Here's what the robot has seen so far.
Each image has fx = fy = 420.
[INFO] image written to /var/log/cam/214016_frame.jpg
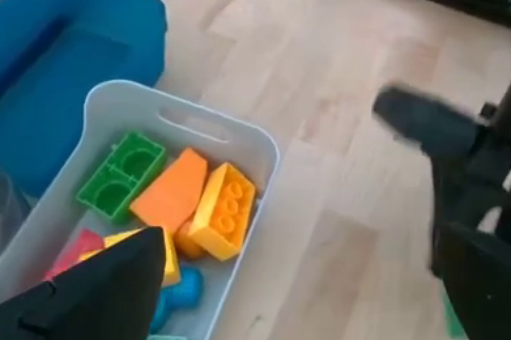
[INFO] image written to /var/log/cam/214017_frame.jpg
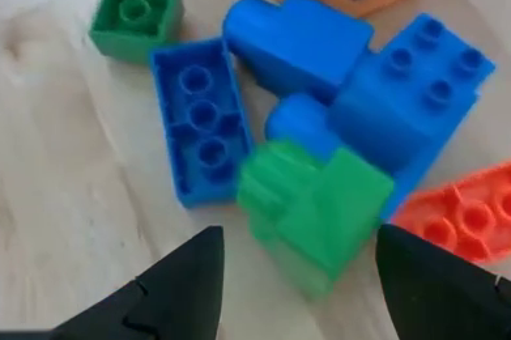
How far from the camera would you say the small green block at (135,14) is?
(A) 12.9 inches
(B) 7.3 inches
(B)
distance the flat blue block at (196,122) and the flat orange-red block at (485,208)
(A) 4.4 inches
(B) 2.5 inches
(A)
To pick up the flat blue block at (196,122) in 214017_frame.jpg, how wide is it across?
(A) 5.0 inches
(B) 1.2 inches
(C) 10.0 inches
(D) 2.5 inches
(B)
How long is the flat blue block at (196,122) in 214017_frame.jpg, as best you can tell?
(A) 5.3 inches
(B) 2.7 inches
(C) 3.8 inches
(B)
